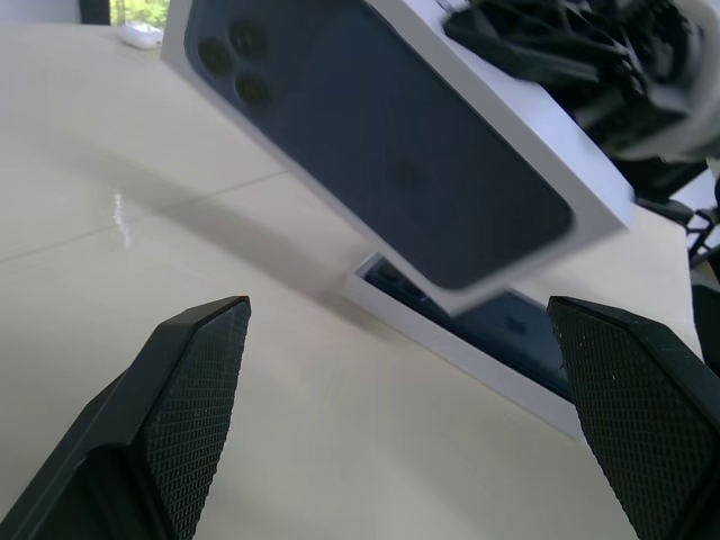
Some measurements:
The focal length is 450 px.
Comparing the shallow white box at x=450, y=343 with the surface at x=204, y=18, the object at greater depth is the shallow white box at x=450, y=343.
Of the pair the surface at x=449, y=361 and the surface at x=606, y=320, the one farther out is the surface at x=449, y=361.
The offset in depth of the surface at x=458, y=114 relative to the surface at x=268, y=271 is -13.1cm.
